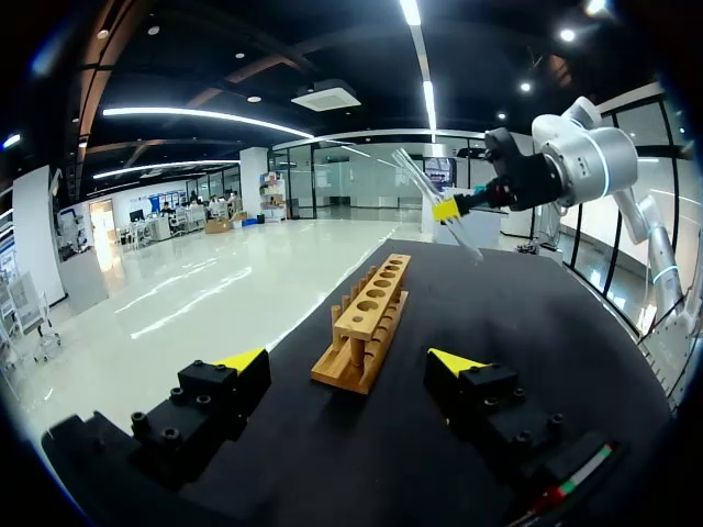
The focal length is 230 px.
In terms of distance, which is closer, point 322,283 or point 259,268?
point 322,283

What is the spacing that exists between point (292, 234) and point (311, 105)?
274.6 centimetres

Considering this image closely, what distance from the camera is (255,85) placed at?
7.975ft

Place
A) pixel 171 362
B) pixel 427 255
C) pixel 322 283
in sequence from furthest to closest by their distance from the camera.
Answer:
pixel 322 283 > pixel 171 362 > pixel 427 255

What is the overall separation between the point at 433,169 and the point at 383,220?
1.625 metres

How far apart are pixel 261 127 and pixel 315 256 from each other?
3.340 m

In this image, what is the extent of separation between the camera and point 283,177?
18.637 feet

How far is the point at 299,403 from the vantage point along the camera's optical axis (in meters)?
0.212

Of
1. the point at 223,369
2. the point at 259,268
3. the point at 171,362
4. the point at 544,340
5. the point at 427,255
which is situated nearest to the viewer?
the point at 223,369

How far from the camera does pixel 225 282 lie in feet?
8.858

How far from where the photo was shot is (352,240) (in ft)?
13.444

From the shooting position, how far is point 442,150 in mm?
4459

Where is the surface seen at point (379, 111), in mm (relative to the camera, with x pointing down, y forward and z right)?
(-3080, 3784, 457)

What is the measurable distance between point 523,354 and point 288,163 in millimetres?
6317

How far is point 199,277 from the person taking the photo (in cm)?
283.4

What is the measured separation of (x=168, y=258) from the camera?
3614 mm

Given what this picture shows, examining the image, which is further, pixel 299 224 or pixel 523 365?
pixel 299 224

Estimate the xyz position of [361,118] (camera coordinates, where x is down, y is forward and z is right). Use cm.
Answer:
(-317.9, 416.6, 12.0)

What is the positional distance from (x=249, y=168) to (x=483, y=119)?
586.8 cm

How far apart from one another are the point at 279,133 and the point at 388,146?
8.769ft

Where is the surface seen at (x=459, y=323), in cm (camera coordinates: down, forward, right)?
(9.3, 35.2, 17.3)

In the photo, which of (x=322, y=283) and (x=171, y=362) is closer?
(x=171, y=362)

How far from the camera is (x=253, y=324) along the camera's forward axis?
184.5 cm
